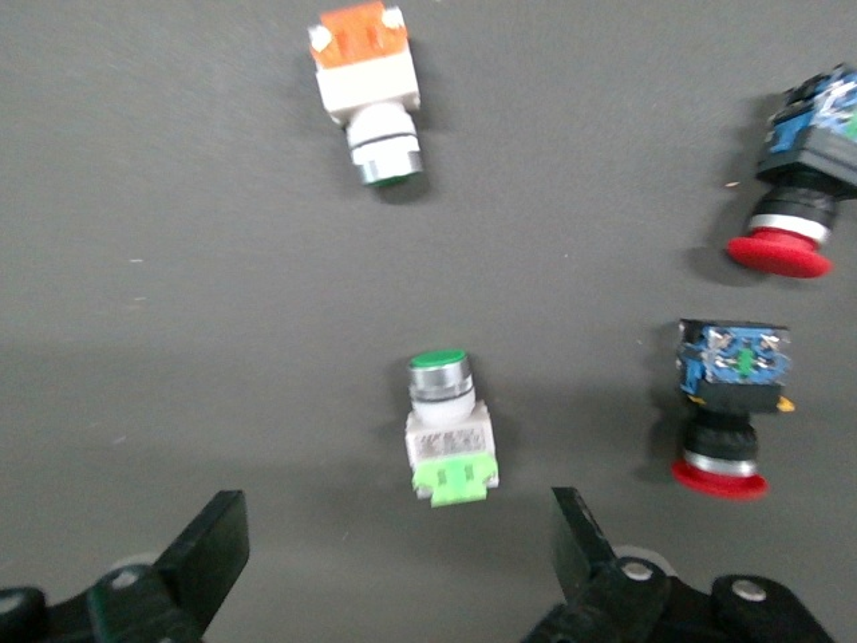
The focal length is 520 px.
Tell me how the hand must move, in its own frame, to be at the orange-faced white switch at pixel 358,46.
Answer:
left 1.8 cm, up 16.5 cm, forward 4.5 cm
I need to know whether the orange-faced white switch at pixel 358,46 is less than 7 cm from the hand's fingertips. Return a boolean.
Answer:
false
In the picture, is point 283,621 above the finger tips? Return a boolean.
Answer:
false
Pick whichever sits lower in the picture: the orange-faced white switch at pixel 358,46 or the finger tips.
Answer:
the finger tips
